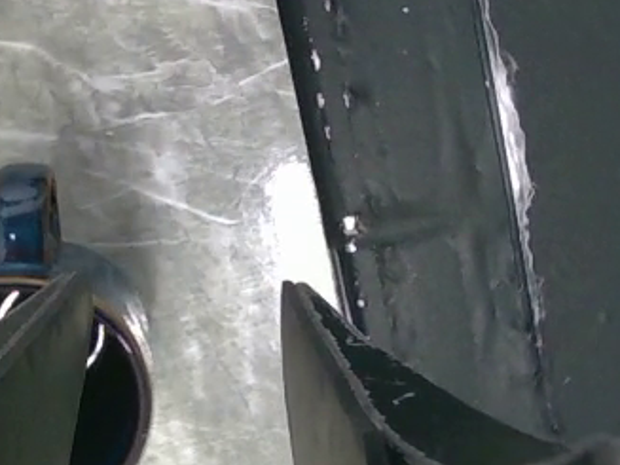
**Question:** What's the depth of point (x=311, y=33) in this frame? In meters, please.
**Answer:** 0.253 metres from the camera.

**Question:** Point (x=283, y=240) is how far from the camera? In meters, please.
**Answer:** I'd say 0.260 metres.

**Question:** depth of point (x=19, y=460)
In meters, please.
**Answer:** Maybe 0.097 metres.

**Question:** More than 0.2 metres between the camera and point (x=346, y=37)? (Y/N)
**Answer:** Y

